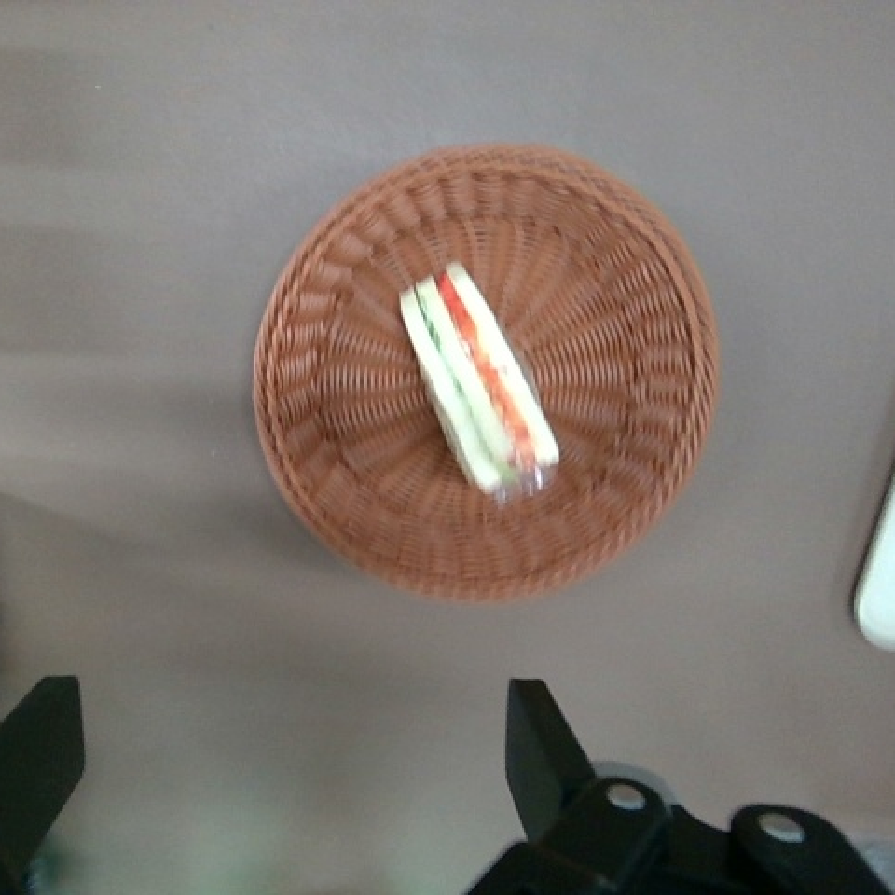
Alignment to the basket at x=619, y=355, two components please: lateral and vertical. Reply in plain English.
Go 19.4 cm right and 6.6 cm up.
Give the along-axis distance from the fingertip plane to the basket at x=619, y=355. Reply in plain English.
Something like 33.9 cm.
